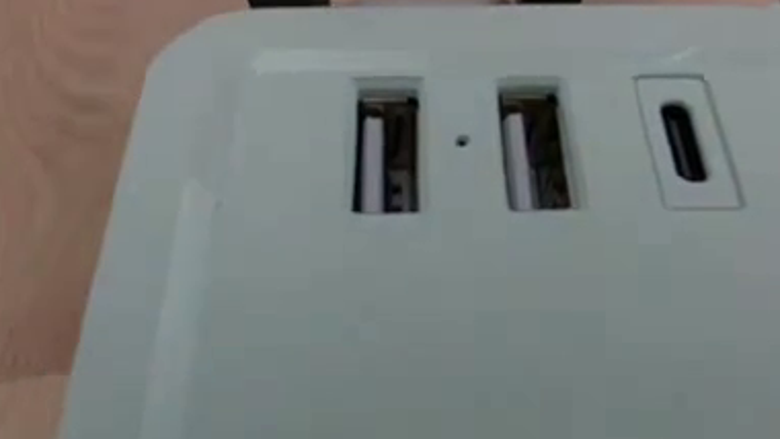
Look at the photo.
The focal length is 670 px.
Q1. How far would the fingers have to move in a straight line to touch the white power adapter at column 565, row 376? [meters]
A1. 0.065 meters

